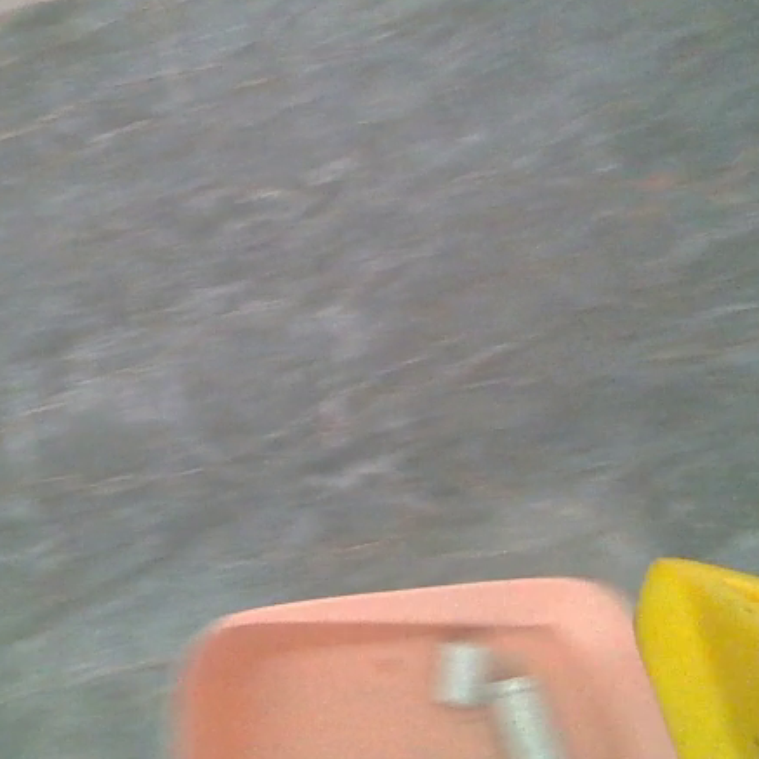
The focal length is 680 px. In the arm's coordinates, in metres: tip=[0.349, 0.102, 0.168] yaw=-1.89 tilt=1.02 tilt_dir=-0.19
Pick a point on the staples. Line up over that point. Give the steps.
Staples: at (462, 674)
Where the gripper would land: (396, 681)
Gap right in the image ≈ 0.021 m
Gap up in the image ≈ 0.002 m
Image right, in the arm's axes = (cos(yaw), sin(yaw)) = (cos(-1.89), sin(-1.89)) = (-0.314, -0.949)
Image up, in the arm's axes = (-sin(yaw), cos(yaw)) = (0.949, -0.314)
Move = gap right · image right + gap up · image up = 0.021 · (-0.314, -0.949) + 0.002 · (0.949, -0.314) = (-0.005, -0.021) m
New position = tip + move = (0.349, 0.102) + (-0.005, -0.021) = (0.344, 0.081) m
Length of the move = √((-0.005)² + (-0.021)²) = 0.022 m
Lined up before moving (within 0.02 m)? 0.022 ≥ 0.02, so no
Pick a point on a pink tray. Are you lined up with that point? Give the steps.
Pink tray: at (323, 681)
Where the gripper would land: (396, 681)
Gap right in the image ≈ -0.023 m
Gap up in the image ≈ 0.001 m
Image right, in the arm's axes = (cos(yaw), sin(yaw)) = (cos(-1.89), sin(-1.89)) = (-0.314, -0.949)
Image up, in the arm's axes = (-sin(yaw), cos(yaw)) = (0.949, -0.314)
Move = gap right · image right + gap up · image up = -0.023 · (-0.314, -0.949) + 0.001 · (0.949, -0.314) = (0.008, 0.022) m
New position = tip + move = (0.349, 0.102) + (0.008, 0.022) = (0.357, 0.124) m
Length of the move = √(0.008² + 0.022²) = 0.023 m
Lined up (within 0.02 m)? 0.023 ≥ 0.02, so no
